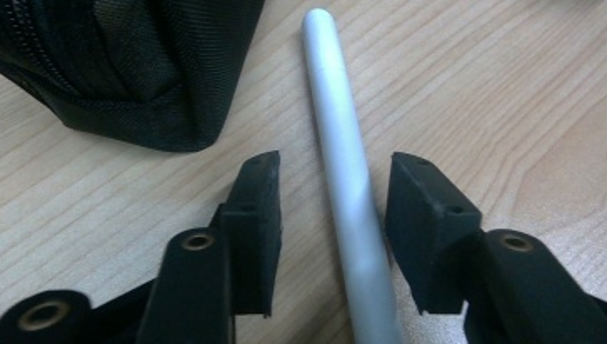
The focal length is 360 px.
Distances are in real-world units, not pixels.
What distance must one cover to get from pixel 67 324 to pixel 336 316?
2.62 inches

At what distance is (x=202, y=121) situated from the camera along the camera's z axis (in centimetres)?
10.5

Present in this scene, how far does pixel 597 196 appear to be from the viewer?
11.5 centimetres

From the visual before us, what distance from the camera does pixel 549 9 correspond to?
14.8 centimetres

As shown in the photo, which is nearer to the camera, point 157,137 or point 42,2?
point 42,2

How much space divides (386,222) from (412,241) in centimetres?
1.6

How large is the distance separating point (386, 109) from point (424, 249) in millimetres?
65

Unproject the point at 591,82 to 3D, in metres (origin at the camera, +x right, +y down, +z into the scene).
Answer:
(0.106, -0.033, 0.133)

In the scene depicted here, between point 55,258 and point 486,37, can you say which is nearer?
point 55,258

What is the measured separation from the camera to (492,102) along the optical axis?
129mm

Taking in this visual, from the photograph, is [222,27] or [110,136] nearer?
[222,27]

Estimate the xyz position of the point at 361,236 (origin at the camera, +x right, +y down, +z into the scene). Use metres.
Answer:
(0.014, 0.015, 0.087)

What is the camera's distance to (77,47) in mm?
73

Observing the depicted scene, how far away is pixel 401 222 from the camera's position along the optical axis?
0.282 ft

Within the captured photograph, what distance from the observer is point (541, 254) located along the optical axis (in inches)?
2.48

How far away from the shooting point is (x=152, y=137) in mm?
107
